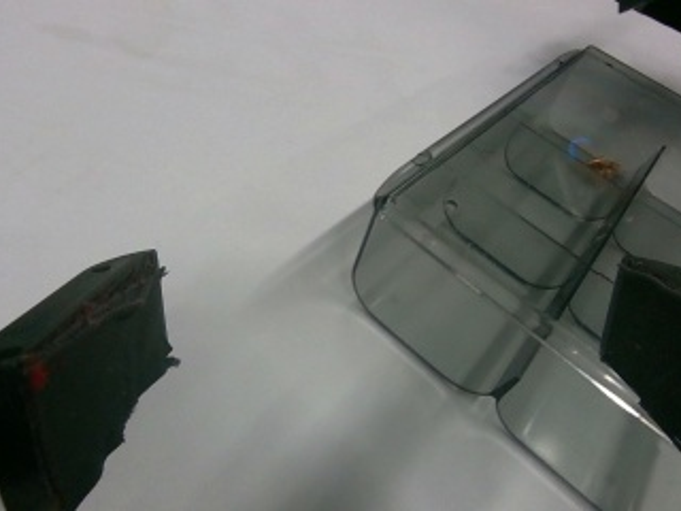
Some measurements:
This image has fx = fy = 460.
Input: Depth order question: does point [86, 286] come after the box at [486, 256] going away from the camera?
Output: Nope
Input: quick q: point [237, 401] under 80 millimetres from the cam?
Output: Nope
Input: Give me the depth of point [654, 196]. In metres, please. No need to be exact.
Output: 0.25 metres
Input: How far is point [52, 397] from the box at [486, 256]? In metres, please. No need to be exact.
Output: 0.17 metres
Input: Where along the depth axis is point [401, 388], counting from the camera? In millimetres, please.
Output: 150 millimetres
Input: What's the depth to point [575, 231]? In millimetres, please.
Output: 215 millimetres
